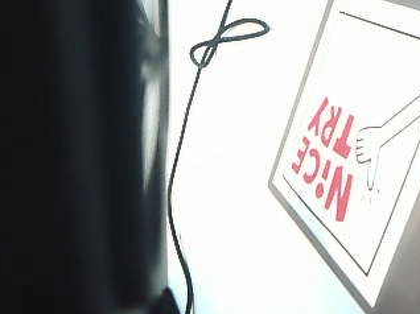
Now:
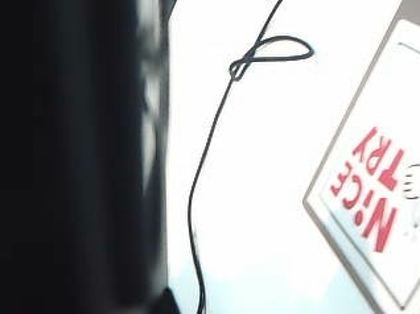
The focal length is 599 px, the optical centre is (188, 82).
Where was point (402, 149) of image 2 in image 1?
[351, 115]
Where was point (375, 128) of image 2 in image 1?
[326, 99]
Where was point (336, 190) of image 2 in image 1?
[297, 167]
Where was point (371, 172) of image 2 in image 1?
[327, 143]
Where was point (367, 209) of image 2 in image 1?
[326, 180]
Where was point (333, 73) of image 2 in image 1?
[290, 54]
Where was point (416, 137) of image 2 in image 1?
[363, 100]
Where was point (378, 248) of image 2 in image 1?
[339, 218]
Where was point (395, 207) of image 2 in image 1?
[350, 174]
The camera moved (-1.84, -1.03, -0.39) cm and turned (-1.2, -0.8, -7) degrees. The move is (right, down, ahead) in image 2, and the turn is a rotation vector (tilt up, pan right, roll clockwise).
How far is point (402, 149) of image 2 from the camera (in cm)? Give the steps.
In image 1: (351, 115)
Lens distortion: small
Corrected for the turn = (351, 115) rotated by (1.2, 0.8, 7) degrees = (355, 123)
Parallax in x = 355 - 402 = -47 px
Pixels from centre = 355 - 188 = 167 px
Depth = (focal length * move right - pixels from centre * move ahead) / parallax = (599 * (-1.84) - 167 * (-0.39)) / (-47) = (-1102.16 - (-65.13)) / (-47) = -1037.03 / (-47) = 22.1 cm
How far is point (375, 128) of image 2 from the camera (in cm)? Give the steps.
In image 1: (326, 99)
Lens distortion: small
Corrected for the turn = (326, 99) rotated by (1.2, 0.8, 7) degrees = (332, 104)
Parallax in x = 332 - 375 = -43 px
Pixels from centre = 332 - 188 = 144 px
Depth = (focal length * move right - pixels from centre * move ahead) / parallax = (599 * (-1.84) - 144 * (-0.39)) / (-43) = (-1102.16 - (-56.16)) / (-43) = -1046 / (-43) = 24.3 cm
